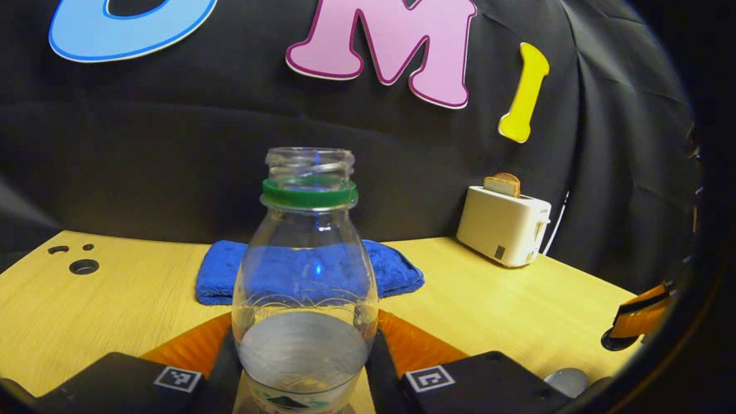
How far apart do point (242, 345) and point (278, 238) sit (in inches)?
2.14

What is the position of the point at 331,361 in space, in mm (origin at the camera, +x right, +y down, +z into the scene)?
(-10, 67, 85)

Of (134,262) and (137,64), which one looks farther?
(134,262)

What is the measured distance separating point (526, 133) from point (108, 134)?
3.035 feet

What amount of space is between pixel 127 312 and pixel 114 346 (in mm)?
66

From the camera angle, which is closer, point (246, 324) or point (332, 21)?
point (246, 324)

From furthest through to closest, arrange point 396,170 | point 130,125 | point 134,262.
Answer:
1. point 396,170
2. point 134,262
3. point 130,125

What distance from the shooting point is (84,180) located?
229 millimetres

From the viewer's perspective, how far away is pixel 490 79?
0.49 m

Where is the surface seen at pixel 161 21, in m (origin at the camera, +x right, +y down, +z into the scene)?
(-0.245, -0.272, 0.178)

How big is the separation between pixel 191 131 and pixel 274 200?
12.26 inches

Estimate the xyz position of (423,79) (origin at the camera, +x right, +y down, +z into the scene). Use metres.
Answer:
(0.107, -0.242, 0.408)

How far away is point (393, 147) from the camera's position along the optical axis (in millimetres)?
462

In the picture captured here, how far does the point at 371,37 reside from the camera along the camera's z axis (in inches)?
13.00

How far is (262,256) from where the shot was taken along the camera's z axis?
0.283 ft

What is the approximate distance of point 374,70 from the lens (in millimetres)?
366

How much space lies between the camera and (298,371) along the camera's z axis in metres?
0.08

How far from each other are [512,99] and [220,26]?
649 mm

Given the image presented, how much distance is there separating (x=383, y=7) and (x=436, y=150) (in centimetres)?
31.8

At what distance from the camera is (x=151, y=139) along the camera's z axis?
0.27 m

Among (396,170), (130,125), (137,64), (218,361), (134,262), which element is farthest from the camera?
(396,170)

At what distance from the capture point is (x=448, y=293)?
415 millimetres
